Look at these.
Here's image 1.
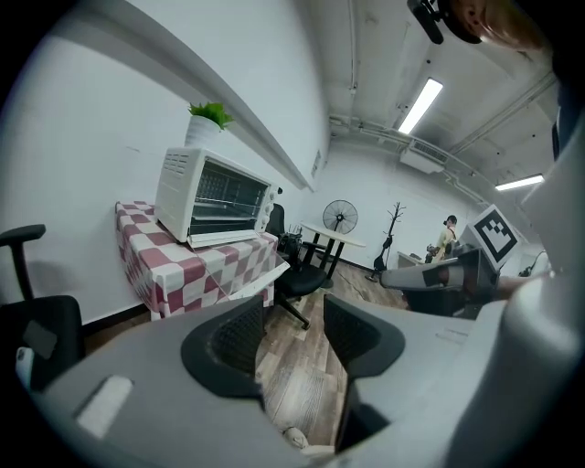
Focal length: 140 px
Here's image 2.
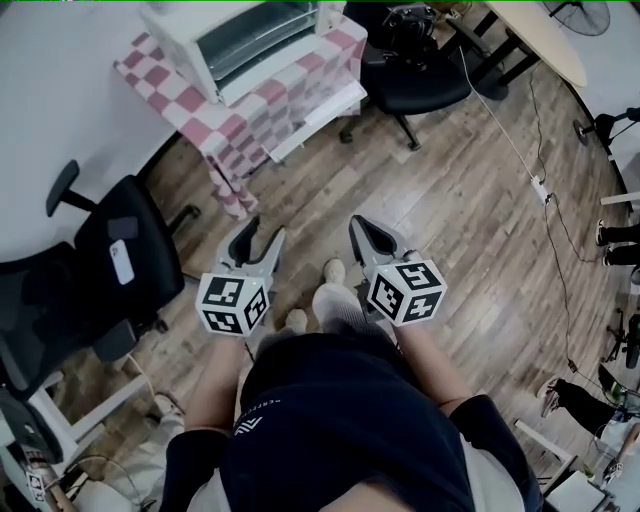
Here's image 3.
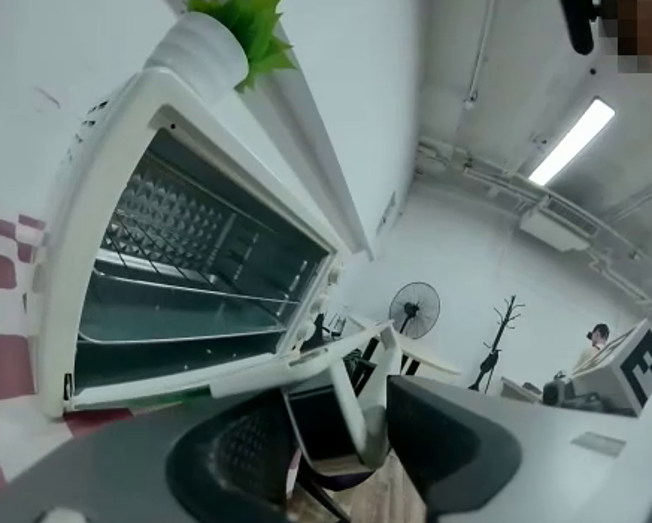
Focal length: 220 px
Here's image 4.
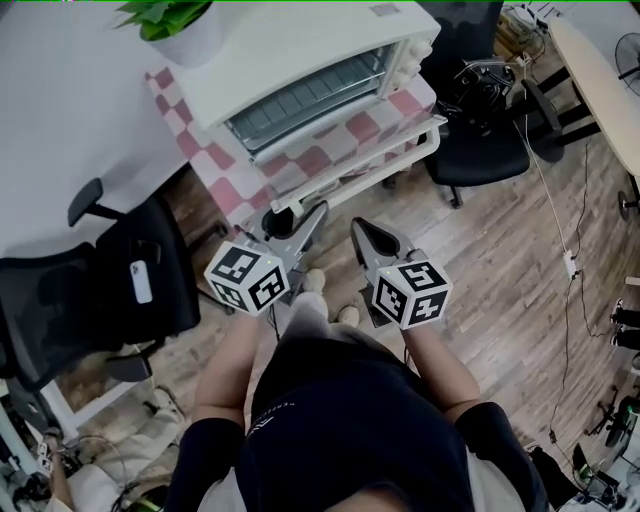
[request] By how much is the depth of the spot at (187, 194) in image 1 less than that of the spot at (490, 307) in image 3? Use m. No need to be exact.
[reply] 2.4 meters
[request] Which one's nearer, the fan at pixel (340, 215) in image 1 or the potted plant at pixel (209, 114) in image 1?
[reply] The potted plant
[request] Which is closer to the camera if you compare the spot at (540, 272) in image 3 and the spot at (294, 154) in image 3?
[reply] The spot at (294, 154) in image 3
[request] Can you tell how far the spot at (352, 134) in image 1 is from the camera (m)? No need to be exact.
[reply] 2.8 meters
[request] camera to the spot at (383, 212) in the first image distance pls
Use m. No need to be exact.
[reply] 2.9 meters
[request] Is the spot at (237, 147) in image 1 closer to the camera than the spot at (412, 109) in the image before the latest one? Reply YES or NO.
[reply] YES
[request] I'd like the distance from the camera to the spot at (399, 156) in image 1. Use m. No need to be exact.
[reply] 2.7 meters
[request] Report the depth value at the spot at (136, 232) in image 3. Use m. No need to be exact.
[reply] 0.3 meters
